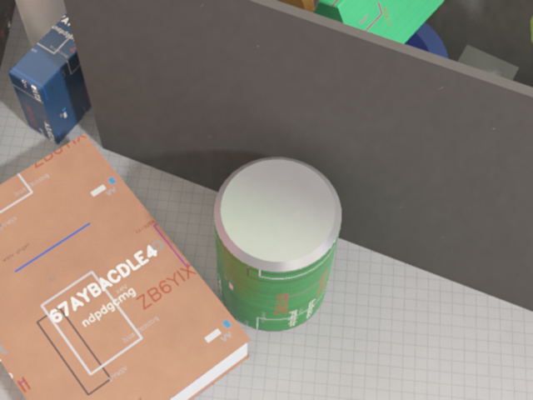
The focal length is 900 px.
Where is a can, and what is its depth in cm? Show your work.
Position in the image: (275, 242)
Edges: (216, 244), (336, 244)
Span in the image = 336 - 216 = 120 px
Physical span ≈ 7.0 cm
Depth = focal length × physical span / span in the image = 900 × 7.0 / 120 = 52.5 cm
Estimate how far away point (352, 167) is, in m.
0.546
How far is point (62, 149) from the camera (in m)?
0.622
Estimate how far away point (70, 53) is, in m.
0.615
